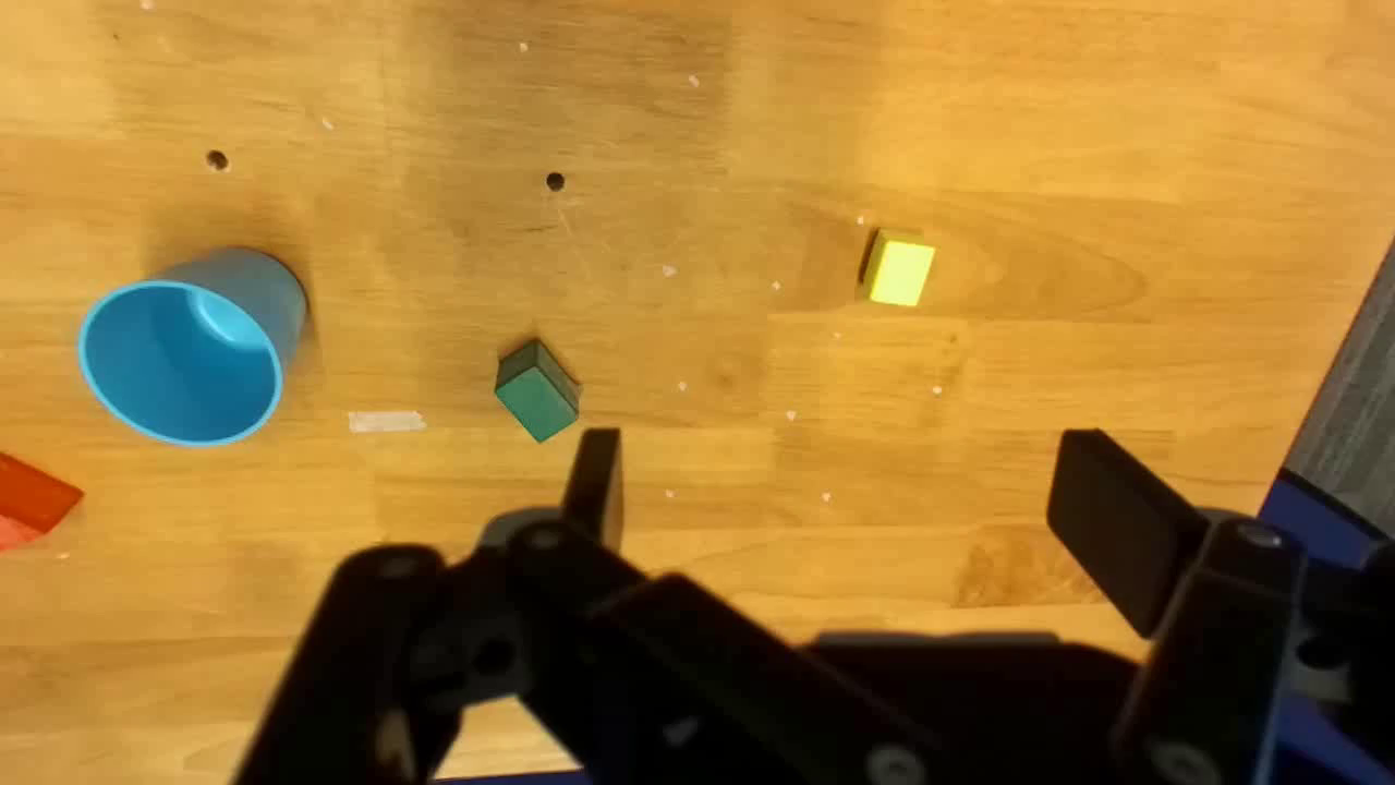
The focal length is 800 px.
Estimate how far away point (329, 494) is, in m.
0.47
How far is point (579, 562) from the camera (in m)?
0.11
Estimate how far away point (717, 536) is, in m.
0.52
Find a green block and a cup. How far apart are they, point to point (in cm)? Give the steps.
Green block: at (535, 394), depth ≈ 42.0 cm
Cup: at (186, 353), depth ≈ 38.7 cm
Difference in the image plane ≈ 16.3 cm
Depth difference = 42.0 - 38.7 = 3.3 cm
Straight-line distance = √(difference in the image plane² + depth difference²) = √(16.3² + 3.3²) = 16.6 cm
